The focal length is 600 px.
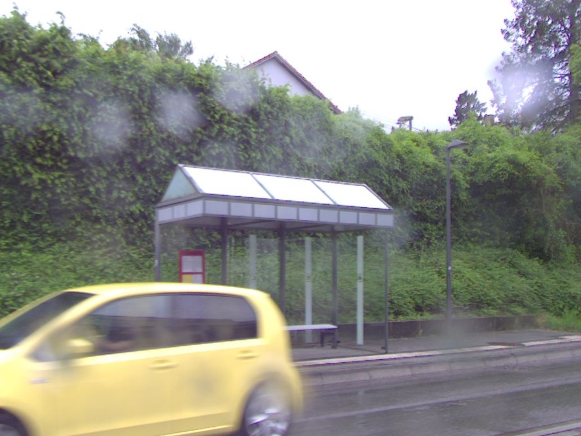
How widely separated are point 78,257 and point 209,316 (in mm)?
6802

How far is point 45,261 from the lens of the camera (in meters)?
10.6

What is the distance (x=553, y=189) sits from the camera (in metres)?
22.5

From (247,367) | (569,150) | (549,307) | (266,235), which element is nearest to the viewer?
(247,367)

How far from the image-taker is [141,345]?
4.41 meters

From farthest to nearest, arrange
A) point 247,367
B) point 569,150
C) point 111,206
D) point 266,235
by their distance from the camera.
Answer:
point 569,150
point 266,235
point 111,206
point 247,367

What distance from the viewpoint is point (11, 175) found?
35.4ft

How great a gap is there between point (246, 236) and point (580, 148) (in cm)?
1477

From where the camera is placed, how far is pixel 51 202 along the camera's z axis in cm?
1122

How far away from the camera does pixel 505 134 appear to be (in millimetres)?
21085

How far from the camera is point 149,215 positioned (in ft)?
40.6

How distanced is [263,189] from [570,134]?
1620 centimetres

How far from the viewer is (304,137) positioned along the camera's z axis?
49.1 feet

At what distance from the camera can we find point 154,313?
15.6 ft

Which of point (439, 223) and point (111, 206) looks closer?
point (111, 206)

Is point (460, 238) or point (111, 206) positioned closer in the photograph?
point (111, 206)

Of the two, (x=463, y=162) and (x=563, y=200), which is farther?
(x=563, y=200)

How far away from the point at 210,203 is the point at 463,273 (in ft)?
32.0

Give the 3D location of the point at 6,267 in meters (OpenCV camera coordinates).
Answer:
(-4.95, 0.80, 9.76)

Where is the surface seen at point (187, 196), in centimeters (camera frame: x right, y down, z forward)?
(-163, -33, 928)

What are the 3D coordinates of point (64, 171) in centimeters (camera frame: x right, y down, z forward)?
(-444, -90, 1130)

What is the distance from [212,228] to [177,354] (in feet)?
28.8

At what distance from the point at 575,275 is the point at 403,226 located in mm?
6921
